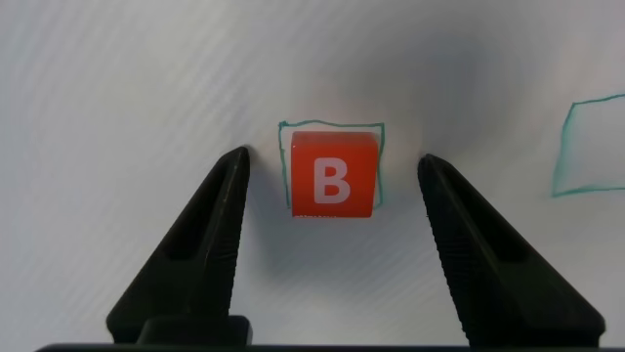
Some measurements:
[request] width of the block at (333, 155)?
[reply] About 3.0 cm, judging by the image.
